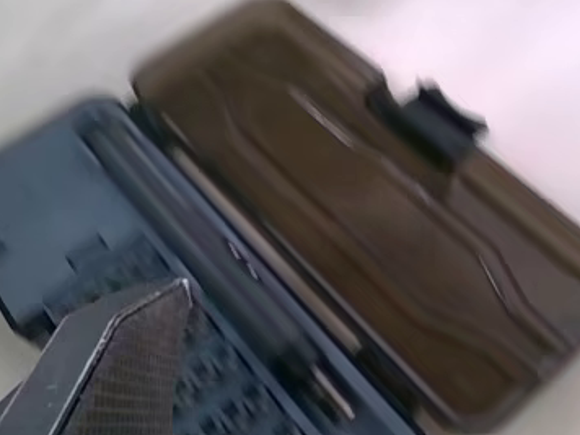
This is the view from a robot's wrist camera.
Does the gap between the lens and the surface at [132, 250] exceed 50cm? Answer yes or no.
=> No
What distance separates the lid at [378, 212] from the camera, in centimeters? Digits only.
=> 23.2
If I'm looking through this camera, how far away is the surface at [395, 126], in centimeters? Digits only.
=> 25.1
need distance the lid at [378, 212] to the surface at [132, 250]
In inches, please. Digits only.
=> 3.5
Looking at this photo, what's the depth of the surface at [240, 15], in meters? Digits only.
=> 0.302
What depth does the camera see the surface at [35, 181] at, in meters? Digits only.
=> 0.254
